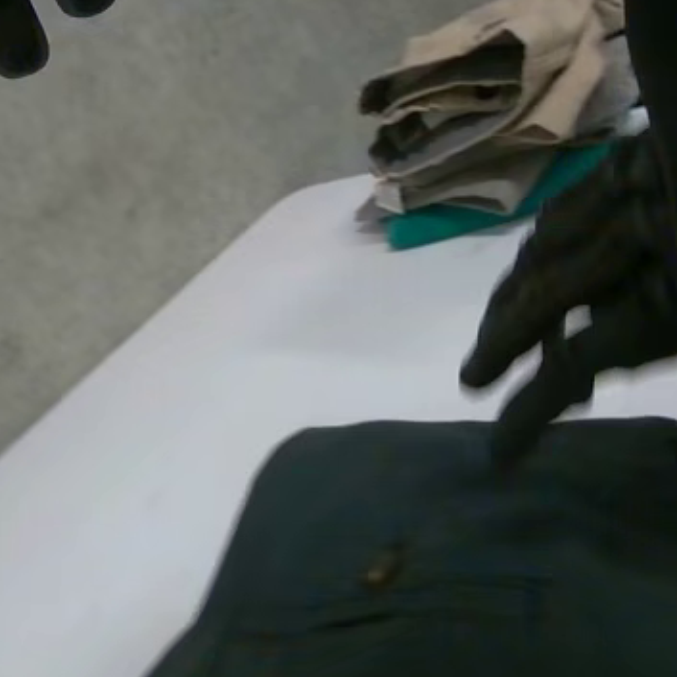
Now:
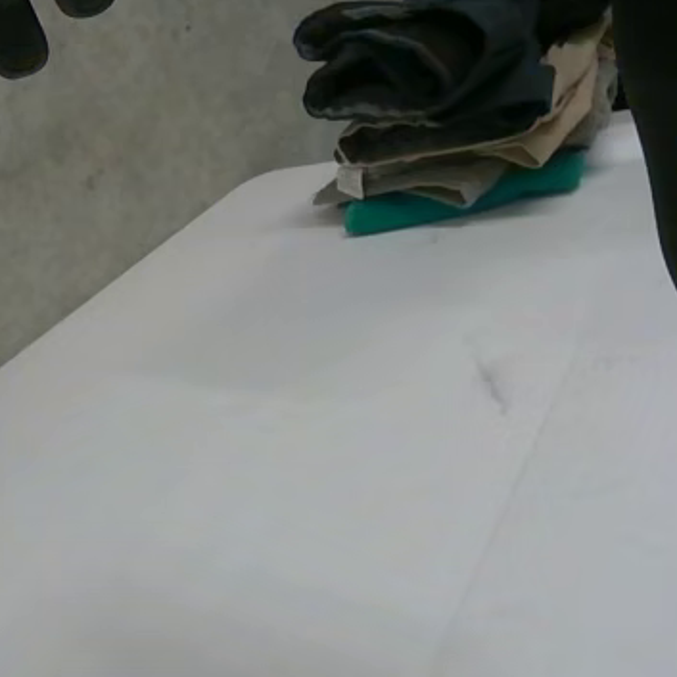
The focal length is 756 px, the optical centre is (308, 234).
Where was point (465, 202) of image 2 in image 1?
[504, 209]
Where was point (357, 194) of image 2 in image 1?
[397, 209]
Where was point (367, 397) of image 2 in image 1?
[430, 415]
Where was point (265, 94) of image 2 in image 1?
[294, 111]
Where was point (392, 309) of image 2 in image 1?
[445, 323]
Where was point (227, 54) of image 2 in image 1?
[254, 75]
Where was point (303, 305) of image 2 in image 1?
[355, 324]
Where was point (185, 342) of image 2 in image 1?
[240, 367]
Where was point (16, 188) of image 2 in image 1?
[61, 225]
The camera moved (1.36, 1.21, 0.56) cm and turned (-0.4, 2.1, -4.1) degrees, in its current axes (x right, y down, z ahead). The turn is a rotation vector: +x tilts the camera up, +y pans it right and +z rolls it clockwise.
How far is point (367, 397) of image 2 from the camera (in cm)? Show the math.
Same point in image 1: (430, 415)
Lens distortion: small
With the camera's turn undone = (430, 415) rotated by (0.4, -2.1, 4.1) degrees = (389, 416)
Shift in x = 389 - 367 = 22 px
Pixels from centre = 389 - 308 = 81 px
Depth = (focal length * move right - pixels from centre * move ahead) / shift = (756 * 1.36 - 81 * 0.56) / 22 = (1028.16 - 45.36) / 22 = 982.8 / 22 = 44.7 cm
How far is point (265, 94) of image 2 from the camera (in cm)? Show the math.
Same point in image 1: (294, 111)
Lens distortion: small
With the camera's turn undone = (294, 111) rotated by (0.4, -2.1, 4.1) degrees = (275, 104)
Shift in x = 275 - 265 = 10 px
Pixels from centre = 275 - 308 = -33 px
Depth = (focal length * move right - pixels from centre * move ahead) / shift = (756 * 1.36 - (-33) * 0.56) / 10 = (1028.16 - (-18.48)) / 10 = 1046.64 / 10 = 104.7 cm
